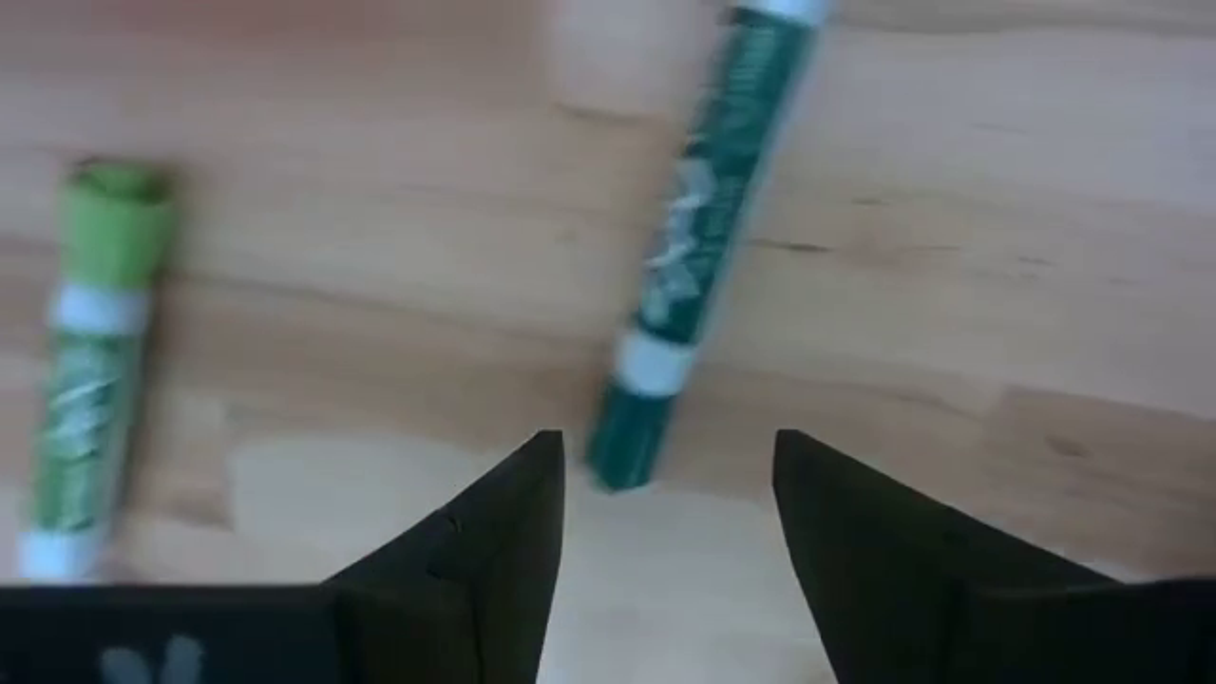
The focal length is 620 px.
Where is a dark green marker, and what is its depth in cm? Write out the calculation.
Position in the image: (694, 247)
Opposite edges: (663, 224), (732, 250)
Size in the image = sqrt((732 - 663)^2 + (250 - 224)^2) = 74 px
Physical size ≈ 1.4 cm
Distance = focal length * physical size / size in the image = 620 * 1.4 / 74 = 11.7 cm
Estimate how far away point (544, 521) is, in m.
0.087
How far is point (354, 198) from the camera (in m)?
0.137
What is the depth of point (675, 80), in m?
0.121
